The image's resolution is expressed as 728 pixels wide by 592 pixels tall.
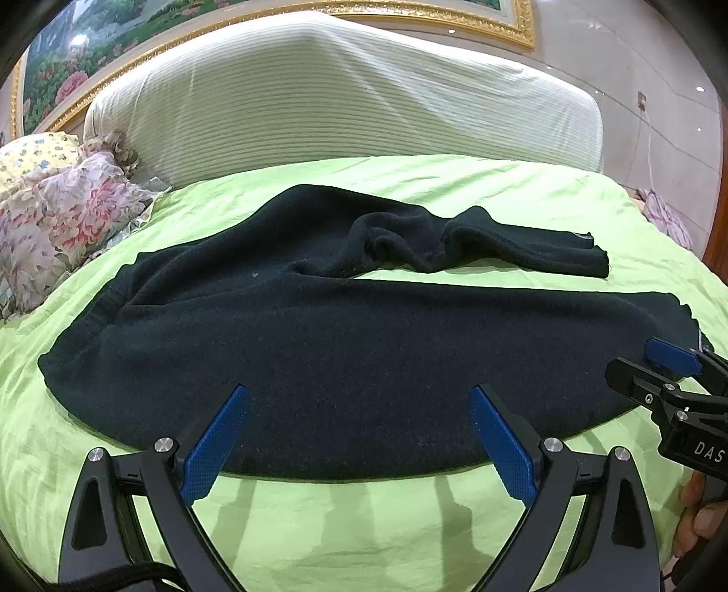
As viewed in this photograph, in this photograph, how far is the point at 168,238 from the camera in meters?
0.354

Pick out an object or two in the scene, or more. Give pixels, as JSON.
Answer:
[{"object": "lime-green bed sheet", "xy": [346, 515]}]

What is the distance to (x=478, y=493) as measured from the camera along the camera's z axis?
0.417ft

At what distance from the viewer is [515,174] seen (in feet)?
1.625

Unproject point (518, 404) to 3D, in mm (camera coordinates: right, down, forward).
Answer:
(110, 70, 164)

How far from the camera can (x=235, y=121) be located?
1.511 ft

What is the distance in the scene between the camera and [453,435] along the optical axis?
6.04 inches

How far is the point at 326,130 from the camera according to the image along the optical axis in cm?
49.6

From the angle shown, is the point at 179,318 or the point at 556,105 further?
the point at 556,105

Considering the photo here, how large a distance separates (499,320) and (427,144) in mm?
475

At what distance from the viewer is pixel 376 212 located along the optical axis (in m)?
0.302

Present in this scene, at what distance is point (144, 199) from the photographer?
45.2cm

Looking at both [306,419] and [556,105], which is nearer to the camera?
[306,419]

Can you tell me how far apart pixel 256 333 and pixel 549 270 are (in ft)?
1.050

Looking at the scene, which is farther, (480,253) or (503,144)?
(503,144)

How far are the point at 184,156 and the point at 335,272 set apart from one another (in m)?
0.533

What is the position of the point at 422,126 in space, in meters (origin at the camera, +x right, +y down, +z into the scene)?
(0.132, -0.380, 0.501)

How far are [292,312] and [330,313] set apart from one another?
31 mm
